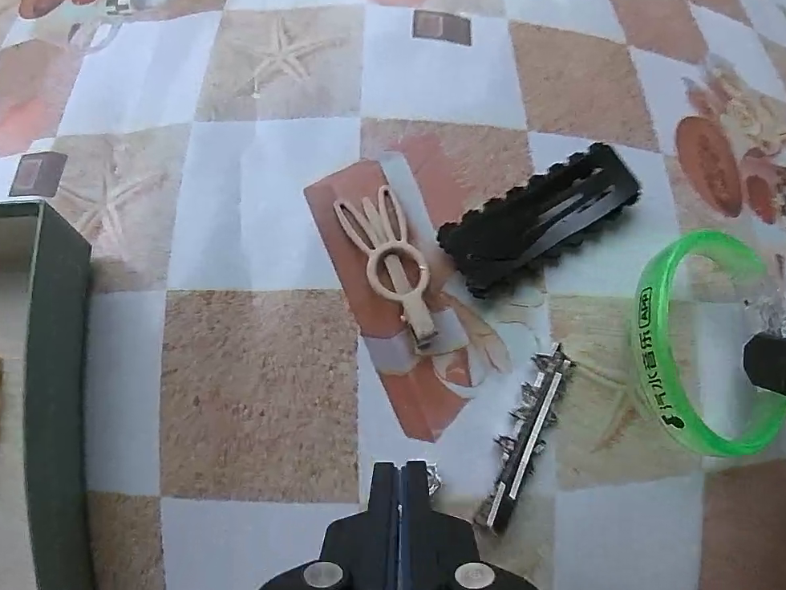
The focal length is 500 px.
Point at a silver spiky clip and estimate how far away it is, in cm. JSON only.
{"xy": [540, 396], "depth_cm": 15.3}
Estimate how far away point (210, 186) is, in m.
0.157
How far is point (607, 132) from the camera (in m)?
0.180
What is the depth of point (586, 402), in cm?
15.9
